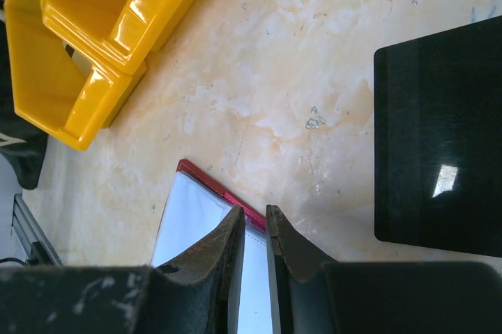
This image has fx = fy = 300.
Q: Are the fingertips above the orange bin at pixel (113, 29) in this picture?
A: No.
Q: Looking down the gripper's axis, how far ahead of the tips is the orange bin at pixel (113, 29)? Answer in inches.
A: The orange bin at pixel (113, 29): 5.4 inches.
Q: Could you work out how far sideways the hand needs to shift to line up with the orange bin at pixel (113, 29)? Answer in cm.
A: Probably 10.6 centimetres to the left.
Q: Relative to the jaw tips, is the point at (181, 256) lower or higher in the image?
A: The point at (181, 256) is lower in the image.
